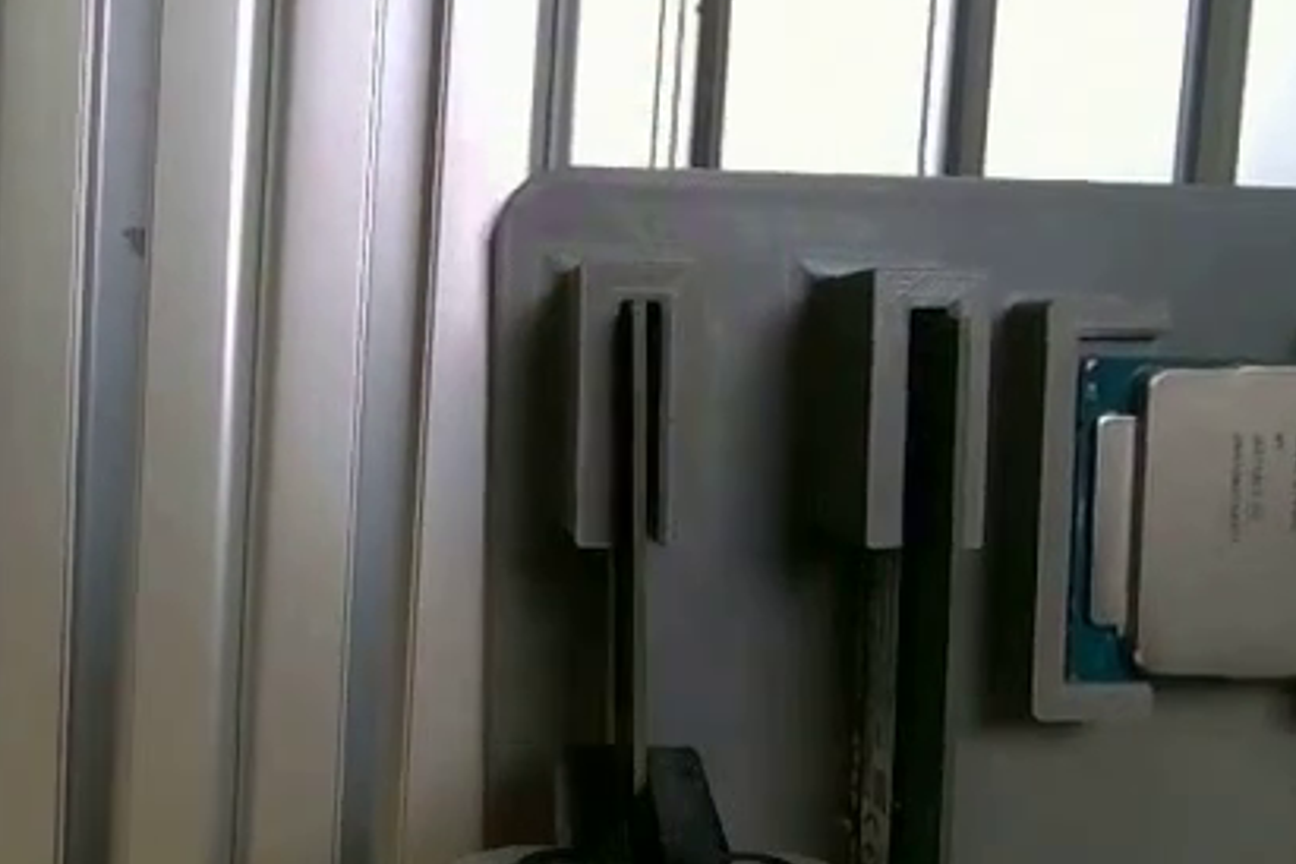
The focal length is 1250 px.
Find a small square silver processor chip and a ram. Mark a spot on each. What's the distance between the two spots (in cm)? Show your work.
Small square silver processor chip: at (1259, 509), depth ~ 16.6 cm
Ram: at (625, 600), depth ~ 15.8 cm
Offset across the image ~ 8.7 cm
Depth offset = 16.6 - 15.8 = 0.8 cm
Distance = sqrt(offset across the image**2 + depth offset**2) = sqrt(8.7**2 + 0.8**2) = 8.7 cm
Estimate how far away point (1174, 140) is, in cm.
18.5
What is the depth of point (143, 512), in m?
0.18
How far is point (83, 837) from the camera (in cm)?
18.2
